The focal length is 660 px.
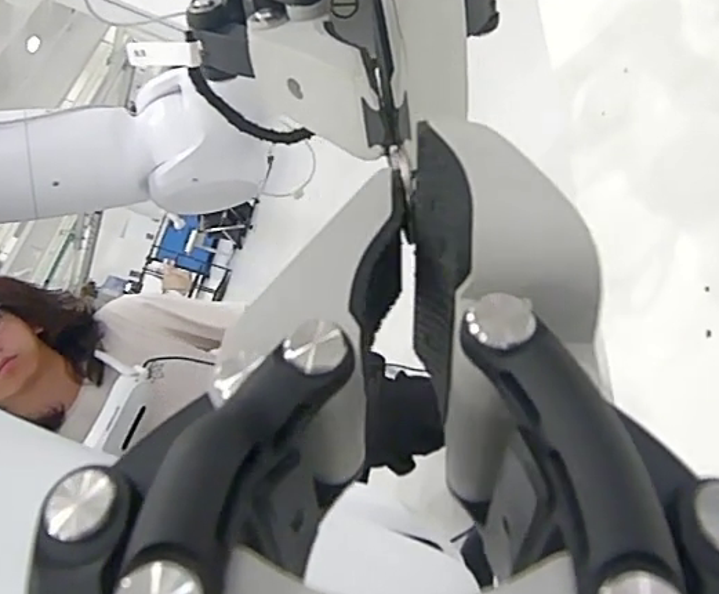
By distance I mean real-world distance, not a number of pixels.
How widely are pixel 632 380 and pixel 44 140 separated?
0.422m

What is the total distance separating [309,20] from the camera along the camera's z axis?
16.4 centimetres

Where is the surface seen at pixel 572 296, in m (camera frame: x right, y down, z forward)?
(0.032, 0.000, 0.099)

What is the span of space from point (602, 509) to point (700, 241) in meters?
0.264

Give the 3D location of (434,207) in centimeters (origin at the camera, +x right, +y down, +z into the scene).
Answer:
(1.4, -1.5, 11.4)

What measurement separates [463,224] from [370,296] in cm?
1.8

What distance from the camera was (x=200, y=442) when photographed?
7.7cm

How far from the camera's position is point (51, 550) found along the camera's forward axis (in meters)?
0.073

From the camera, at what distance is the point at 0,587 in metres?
0.367

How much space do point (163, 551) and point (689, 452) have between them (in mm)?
262

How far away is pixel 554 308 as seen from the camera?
9.8 centimetres

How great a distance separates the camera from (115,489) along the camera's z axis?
75mm

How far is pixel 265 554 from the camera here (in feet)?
0.263

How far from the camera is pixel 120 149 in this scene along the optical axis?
48.8cm

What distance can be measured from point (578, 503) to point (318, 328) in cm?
3.8

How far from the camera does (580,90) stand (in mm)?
432

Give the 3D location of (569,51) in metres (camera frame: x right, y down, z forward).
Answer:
(0.157, -0.178, 0.461)
